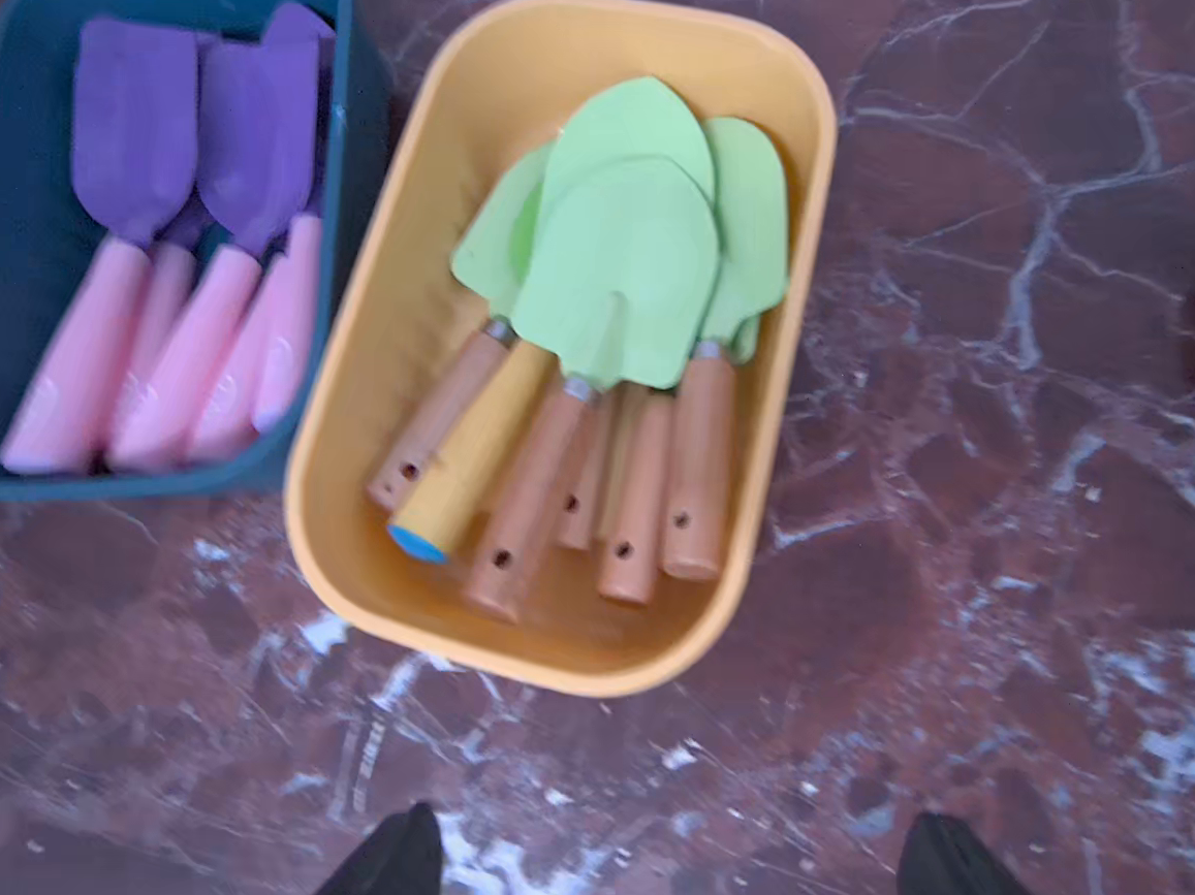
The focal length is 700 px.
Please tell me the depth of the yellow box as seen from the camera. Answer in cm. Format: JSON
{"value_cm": 30}
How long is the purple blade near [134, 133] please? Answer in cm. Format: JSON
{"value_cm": 11}
